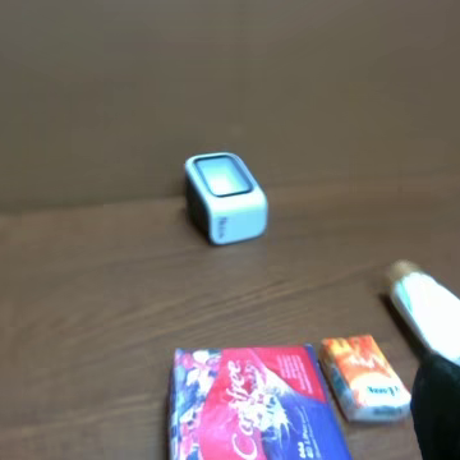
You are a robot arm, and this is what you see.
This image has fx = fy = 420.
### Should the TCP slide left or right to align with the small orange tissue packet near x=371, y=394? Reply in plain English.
With respect to the fingers, the small orange tissue packet near x=371, y=394 is located on the right.

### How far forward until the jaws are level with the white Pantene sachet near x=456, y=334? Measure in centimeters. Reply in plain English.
Along the gripper's pointing direction, the white Pantene sachet near x=456, y=334 lies ahead of the fingertips by 23.5 cm.

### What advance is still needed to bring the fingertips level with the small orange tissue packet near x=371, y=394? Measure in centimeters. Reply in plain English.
The along-axis distance from the fingertips to the small orange tissue packet near x=371, y=394 works out to 18.0 cm.

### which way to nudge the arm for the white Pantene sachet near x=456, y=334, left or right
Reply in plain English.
Horizontally, the white Pantene sachet near x=456, y=334 is offset from the gripper to the right.

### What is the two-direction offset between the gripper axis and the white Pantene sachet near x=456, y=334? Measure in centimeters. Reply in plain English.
The alignment correction needed for the white Pantene sachet near x=456, y=334 in the gripper's frame is 25.4 cm right and 18.5 cm down.

